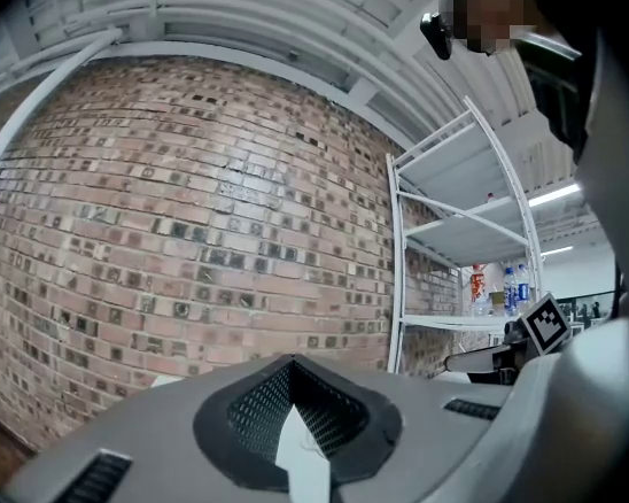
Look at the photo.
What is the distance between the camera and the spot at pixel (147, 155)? 43.1 cm.
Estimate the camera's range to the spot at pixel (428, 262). 109.7 cm.
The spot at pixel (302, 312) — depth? 59.6 cm.
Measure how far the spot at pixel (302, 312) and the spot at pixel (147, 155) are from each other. 83.5 cm.
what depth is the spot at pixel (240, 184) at 58.8 cm.
